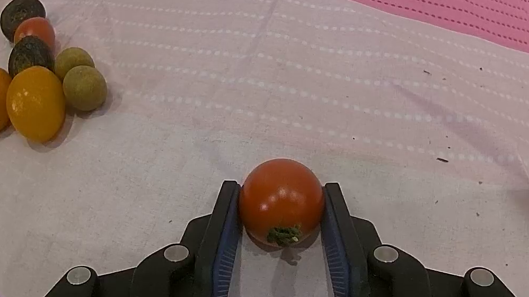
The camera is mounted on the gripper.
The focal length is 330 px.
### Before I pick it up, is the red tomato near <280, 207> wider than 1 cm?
yes

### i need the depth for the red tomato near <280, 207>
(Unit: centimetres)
10.1 cm

